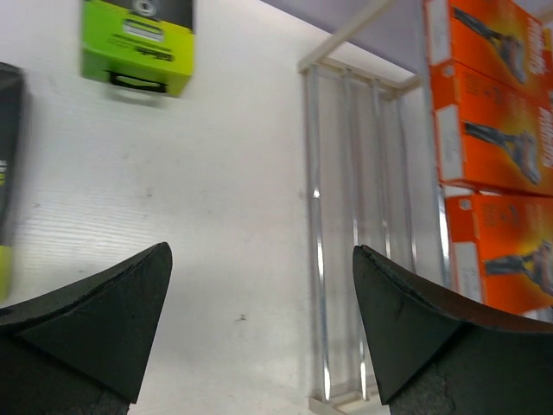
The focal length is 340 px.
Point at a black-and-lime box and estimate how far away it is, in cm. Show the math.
Position in the image: (136, 41)
Edge pixels: (82, 47), (193, 47)
Span in pixels = 193 - 82 = 111 px
Actual span: about 9.8 cm
Distance from the camera = focal length * actual span / span in pixels = 340 * 9.8 / 111 = 30.0 cm
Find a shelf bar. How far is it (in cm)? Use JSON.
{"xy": [329, 43], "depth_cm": 41.4}
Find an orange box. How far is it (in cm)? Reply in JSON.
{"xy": [502, 233], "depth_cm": 27.4}
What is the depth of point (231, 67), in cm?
41.5
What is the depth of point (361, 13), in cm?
36.7
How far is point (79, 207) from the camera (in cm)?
31.3
